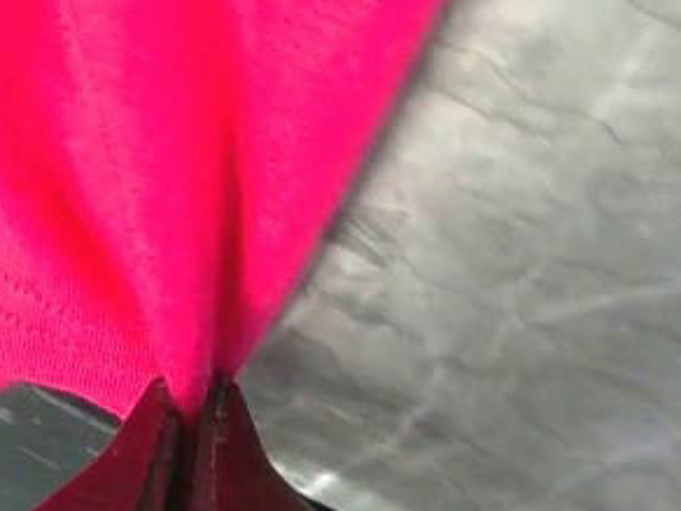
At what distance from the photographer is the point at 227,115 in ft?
0.38

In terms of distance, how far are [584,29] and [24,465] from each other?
0.437 feet

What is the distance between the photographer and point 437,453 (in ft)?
0.46

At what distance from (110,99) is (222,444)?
0.05m

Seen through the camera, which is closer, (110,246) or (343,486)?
(110,246)

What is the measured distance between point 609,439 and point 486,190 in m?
0.04

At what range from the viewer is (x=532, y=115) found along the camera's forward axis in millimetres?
107

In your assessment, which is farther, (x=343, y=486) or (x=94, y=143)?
(x=343, y=486)

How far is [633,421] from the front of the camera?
0.13 meters

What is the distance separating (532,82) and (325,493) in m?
0.08

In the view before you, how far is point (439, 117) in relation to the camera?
111mm

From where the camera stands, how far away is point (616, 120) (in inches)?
4.11

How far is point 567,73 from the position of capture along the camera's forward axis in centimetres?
10.3

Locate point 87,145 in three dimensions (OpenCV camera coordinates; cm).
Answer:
(-3.5, -1.5, 12.3)

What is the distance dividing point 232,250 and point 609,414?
0.180ft

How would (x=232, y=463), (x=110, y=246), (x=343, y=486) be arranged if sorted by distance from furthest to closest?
(x=343, y=486) → (x=110, y=246) → (x=232, y=463)

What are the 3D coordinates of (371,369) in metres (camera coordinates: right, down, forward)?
(0.004, 0.017, 0.136)

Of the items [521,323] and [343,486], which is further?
[343,486]

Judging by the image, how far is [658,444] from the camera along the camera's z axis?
0.415 ft

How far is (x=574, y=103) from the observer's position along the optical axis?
10.5 cm

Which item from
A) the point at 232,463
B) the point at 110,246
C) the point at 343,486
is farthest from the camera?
the point at 343,486

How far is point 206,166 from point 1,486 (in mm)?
103

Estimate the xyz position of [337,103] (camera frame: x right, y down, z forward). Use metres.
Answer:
(-0.001, -0.018, 0.110)
